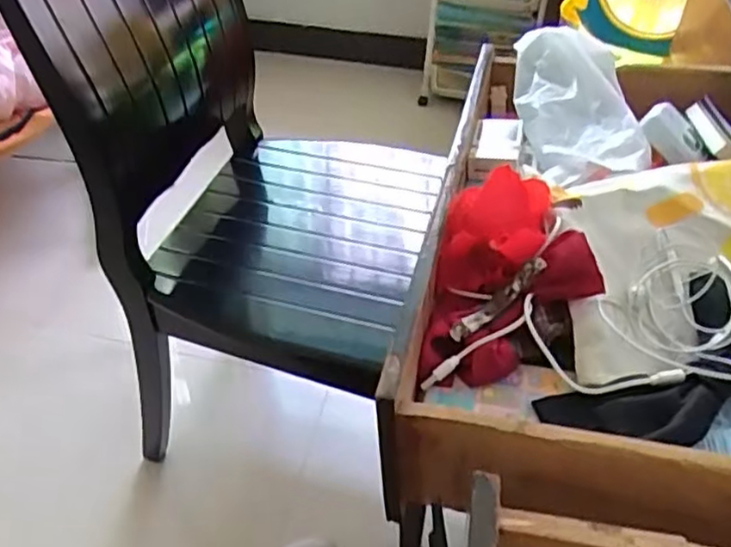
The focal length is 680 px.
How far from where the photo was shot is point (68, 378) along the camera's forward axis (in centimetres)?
140.1

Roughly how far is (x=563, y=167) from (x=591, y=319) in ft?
0.671

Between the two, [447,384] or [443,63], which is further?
[443,63]

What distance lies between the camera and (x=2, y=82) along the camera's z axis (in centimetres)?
134.1

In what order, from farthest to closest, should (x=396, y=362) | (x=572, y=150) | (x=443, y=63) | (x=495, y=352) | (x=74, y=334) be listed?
(x=443, y=63) → (x=74, y=334) → (x=572, y=150) → (x=495, y=352) → (x=396, y=362)

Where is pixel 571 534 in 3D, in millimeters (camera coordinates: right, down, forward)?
(103, 131, 353)

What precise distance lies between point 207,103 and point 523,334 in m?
0.669

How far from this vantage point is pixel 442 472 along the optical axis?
1.427 feet

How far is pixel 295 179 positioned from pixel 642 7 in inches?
27.88

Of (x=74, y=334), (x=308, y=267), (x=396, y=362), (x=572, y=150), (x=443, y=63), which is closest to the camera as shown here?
(x=396, y=362)

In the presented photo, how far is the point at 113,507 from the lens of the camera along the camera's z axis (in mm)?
1441

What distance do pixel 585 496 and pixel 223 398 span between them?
3.562ft

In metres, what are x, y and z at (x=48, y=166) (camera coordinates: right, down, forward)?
(-0.700, -0.237, 1.472)

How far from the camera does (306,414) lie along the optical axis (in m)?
1.386

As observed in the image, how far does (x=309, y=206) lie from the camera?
1.002 m

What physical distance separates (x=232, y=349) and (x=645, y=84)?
56.6cm

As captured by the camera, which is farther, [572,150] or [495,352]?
[572,150]

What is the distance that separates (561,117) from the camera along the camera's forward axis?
672 millimetres

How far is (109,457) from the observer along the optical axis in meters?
1.414

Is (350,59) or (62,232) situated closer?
(62,232)

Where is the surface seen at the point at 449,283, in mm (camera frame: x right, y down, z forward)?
(67, 7, 541)

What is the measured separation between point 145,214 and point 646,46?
35.15 inches

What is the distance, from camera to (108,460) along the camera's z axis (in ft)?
4.652
